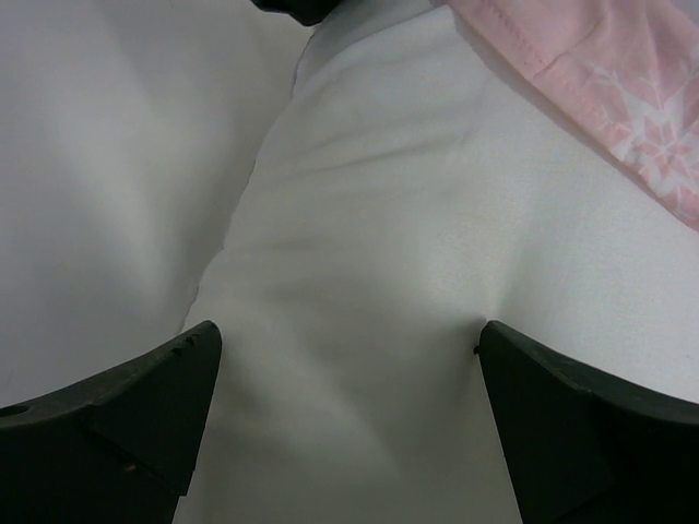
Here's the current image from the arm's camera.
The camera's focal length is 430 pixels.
side offset from the jaws to the pillow near [360, 251]	right by 4 mm
the pillow near [360, 251] offset from the fingertips along pointing direction	22 mm
